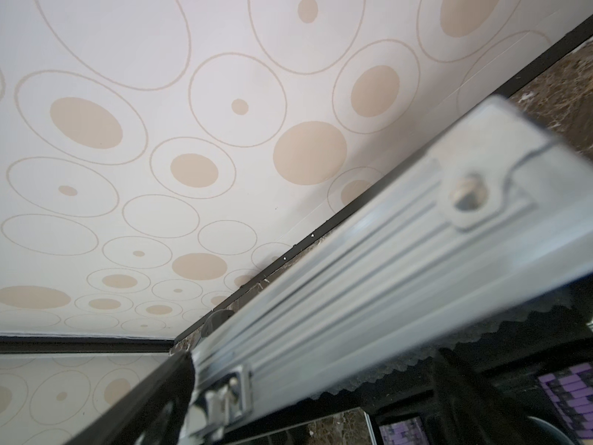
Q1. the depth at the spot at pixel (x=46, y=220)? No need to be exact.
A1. 37 cm

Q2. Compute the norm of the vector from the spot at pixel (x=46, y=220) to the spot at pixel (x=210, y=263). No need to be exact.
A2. 25 cm

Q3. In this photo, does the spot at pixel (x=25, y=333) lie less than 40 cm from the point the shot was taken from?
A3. No

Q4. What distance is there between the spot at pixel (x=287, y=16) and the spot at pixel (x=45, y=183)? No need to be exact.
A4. 34 cm

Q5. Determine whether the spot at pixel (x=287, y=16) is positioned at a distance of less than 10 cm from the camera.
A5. No

